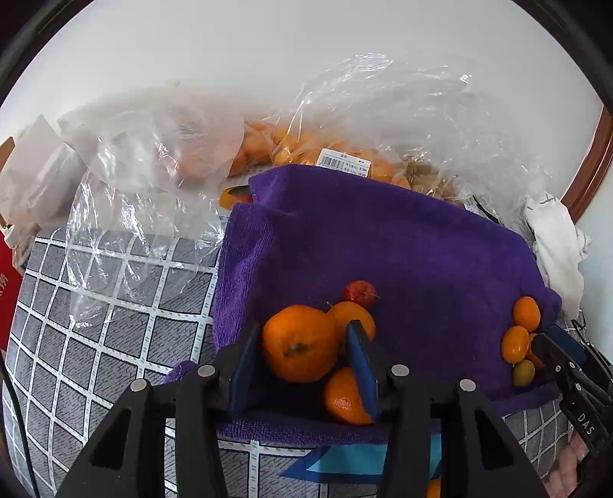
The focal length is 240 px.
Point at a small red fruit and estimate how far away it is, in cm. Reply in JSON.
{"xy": [359, 293], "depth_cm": 15.2}
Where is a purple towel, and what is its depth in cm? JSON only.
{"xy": [402, 245], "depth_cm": 20.8}
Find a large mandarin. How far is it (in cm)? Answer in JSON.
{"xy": [301, 343], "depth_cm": 10.0}
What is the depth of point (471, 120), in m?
0.223
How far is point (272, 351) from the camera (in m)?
0.101
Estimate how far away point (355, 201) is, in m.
0.209
